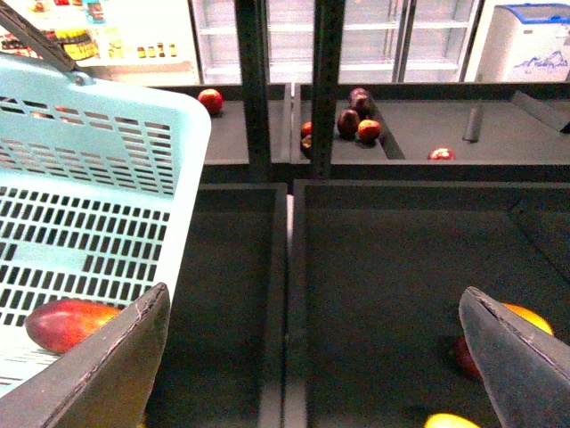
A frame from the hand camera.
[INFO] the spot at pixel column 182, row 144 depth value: 37.6 cm
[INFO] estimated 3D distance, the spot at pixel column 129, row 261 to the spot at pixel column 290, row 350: 23.9 cm
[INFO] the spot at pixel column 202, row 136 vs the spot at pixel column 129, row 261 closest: the spot at pixel column 202, row 136
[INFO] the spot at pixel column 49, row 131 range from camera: 38.7 cm
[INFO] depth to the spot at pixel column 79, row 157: 42.5 cm
